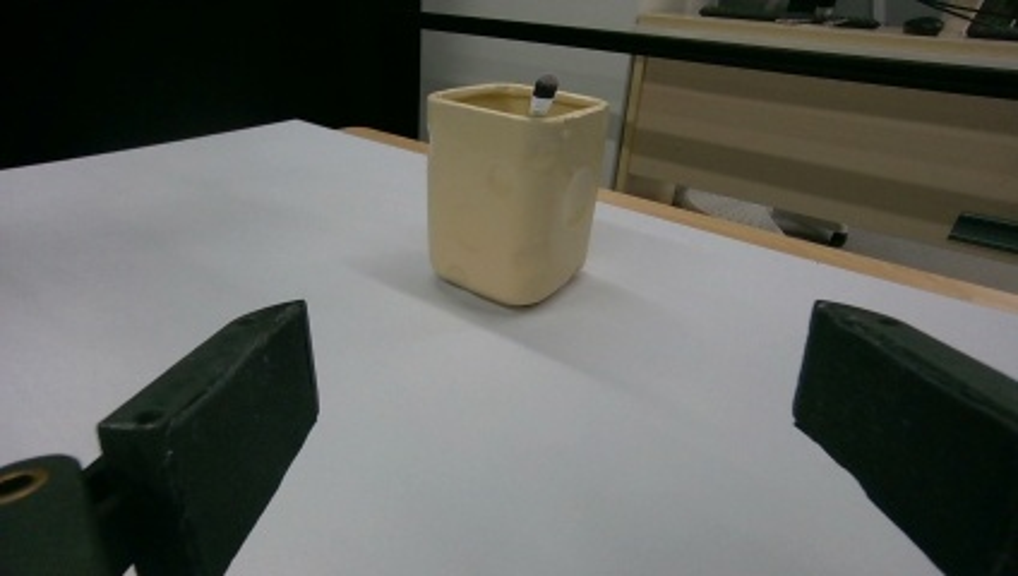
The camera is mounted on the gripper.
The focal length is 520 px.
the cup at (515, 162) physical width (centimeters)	9.7
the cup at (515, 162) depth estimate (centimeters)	25.5
